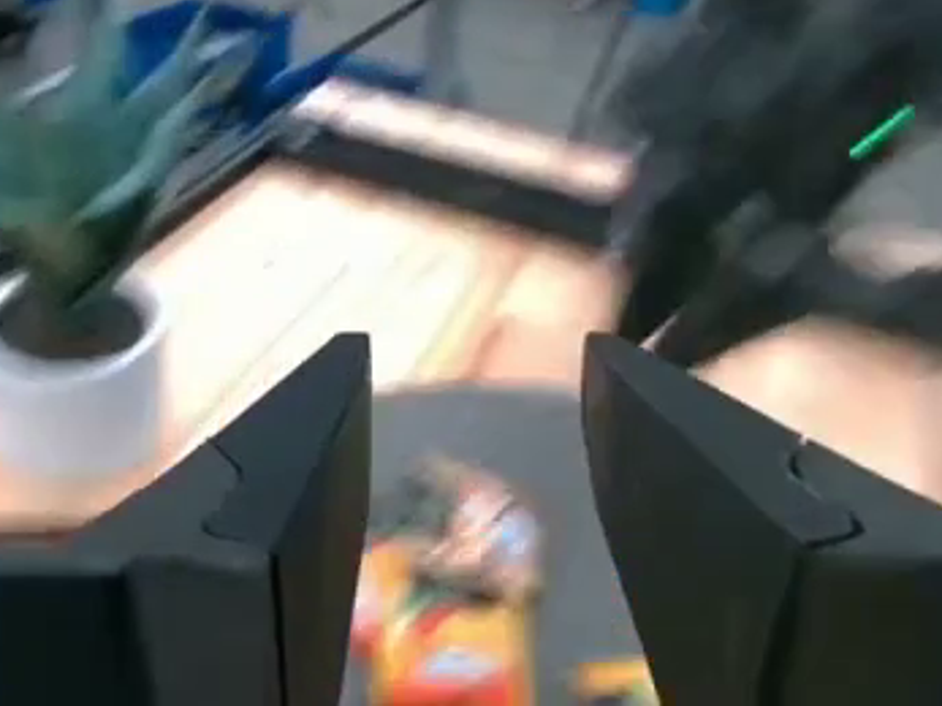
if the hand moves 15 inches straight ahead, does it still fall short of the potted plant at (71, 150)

No

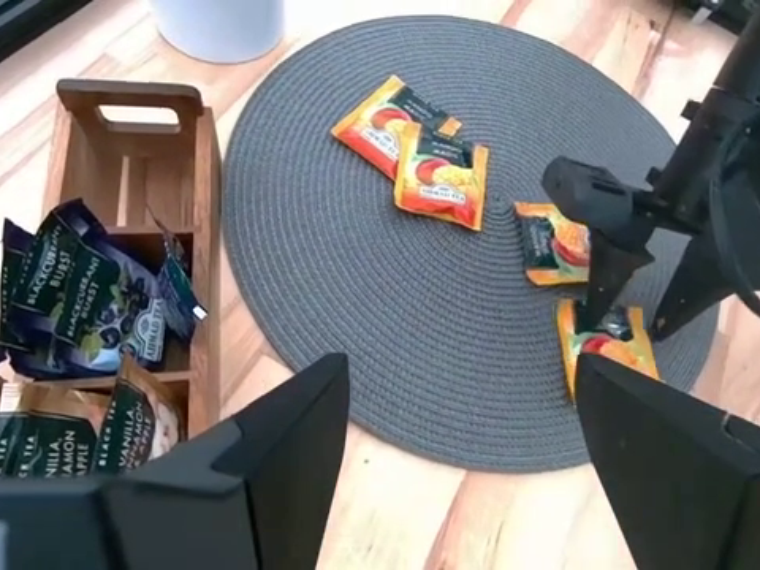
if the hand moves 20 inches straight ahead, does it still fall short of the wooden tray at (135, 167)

No

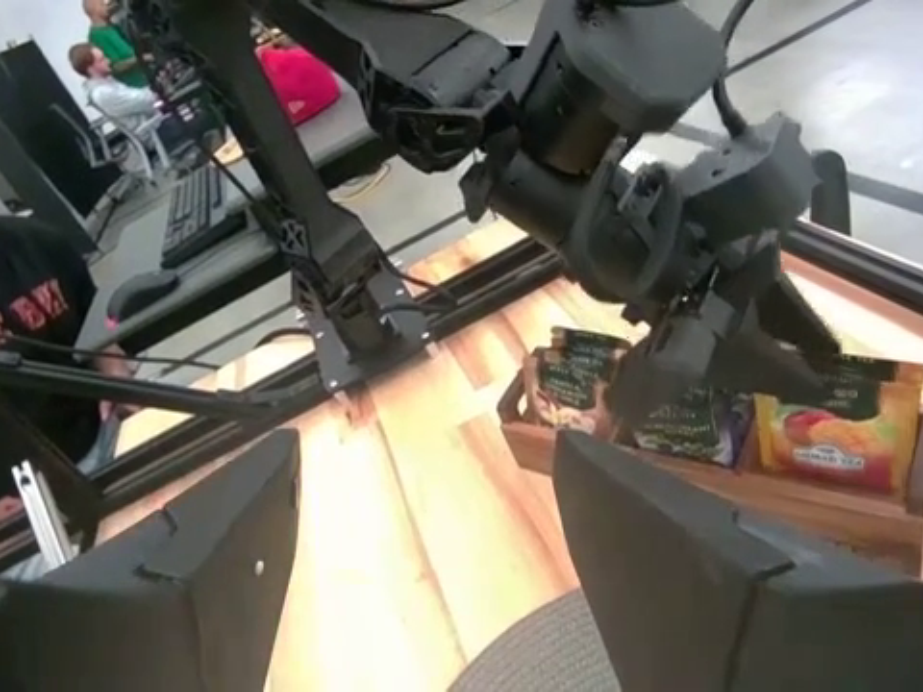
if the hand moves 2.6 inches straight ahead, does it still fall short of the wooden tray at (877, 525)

Yes

